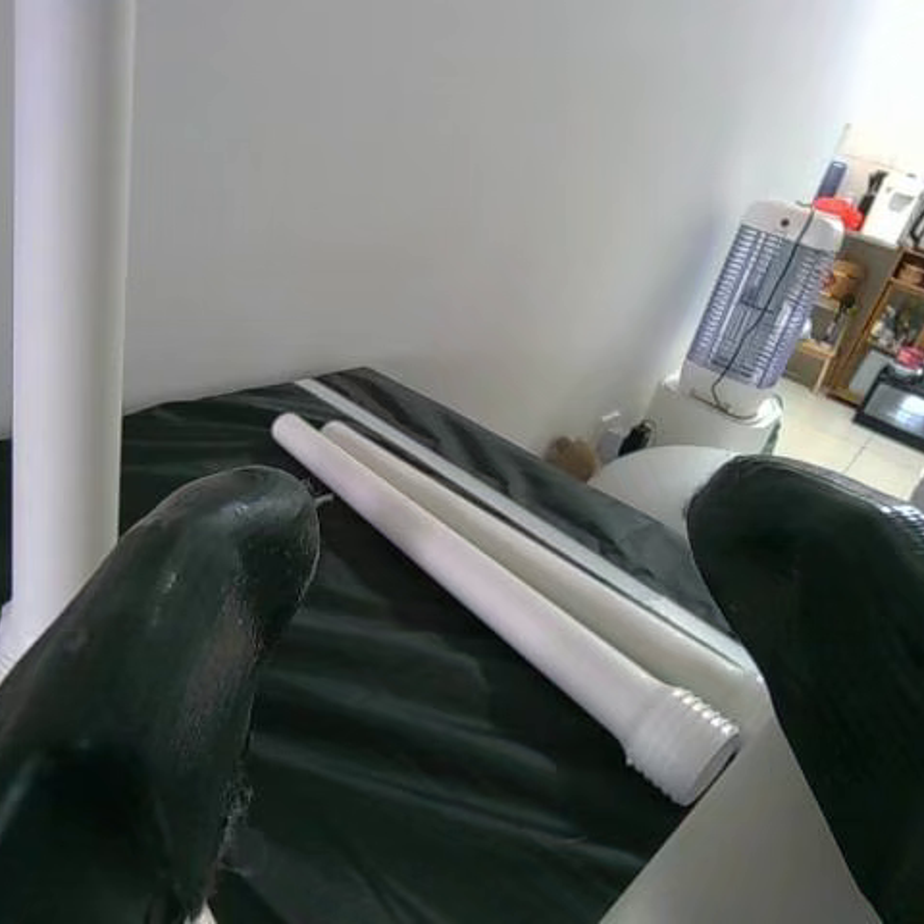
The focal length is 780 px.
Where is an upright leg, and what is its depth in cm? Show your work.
Location: (70, 289)
Edge pixels: (14, 343), (122, 347)
Size in the image = sqrt((122 - 14)^2 + (347 - 343)^2) = 108 px
Actual size: about 3.6 cm
Depth = focal length * actual size / size in the image = 780 * 3.6 / 108 = 26.0 cm
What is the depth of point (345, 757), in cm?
34.3
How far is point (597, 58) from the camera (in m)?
0.831
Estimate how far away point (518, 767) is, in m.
0.361
